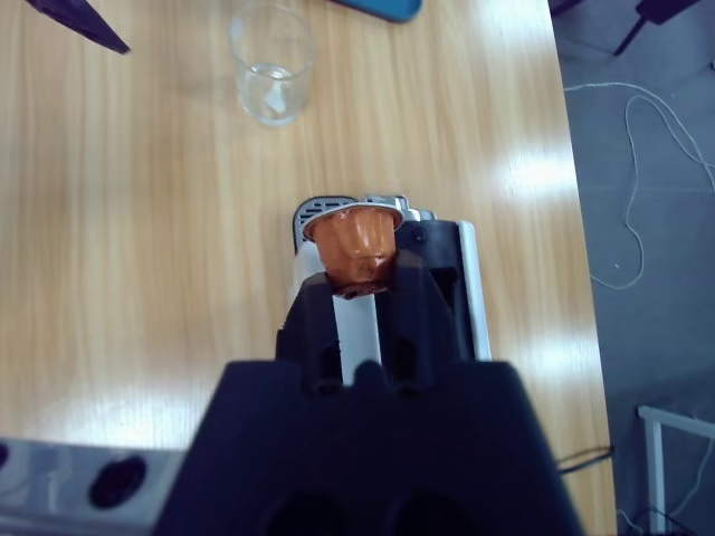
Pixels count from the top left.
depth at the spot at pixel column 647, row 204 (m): 1.603
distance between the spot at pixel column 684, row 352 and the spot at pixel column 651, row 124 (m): 1.165
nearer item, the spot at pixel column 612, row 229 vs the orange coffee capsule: orange coffee capsule
